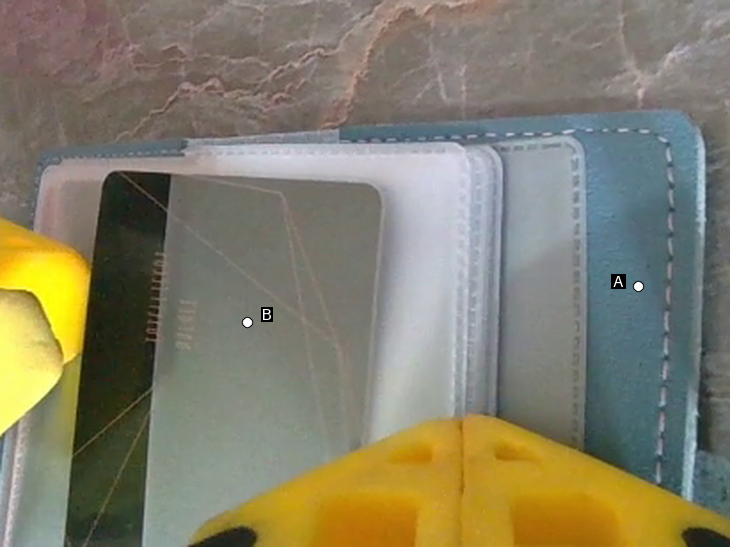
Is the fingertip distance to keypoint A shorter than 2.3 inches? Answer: Yep
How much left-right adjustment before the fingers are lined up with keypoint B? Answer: Left 1.4 inches
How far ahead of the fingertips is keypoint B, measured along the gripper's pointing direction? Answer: Around 0.8 inches
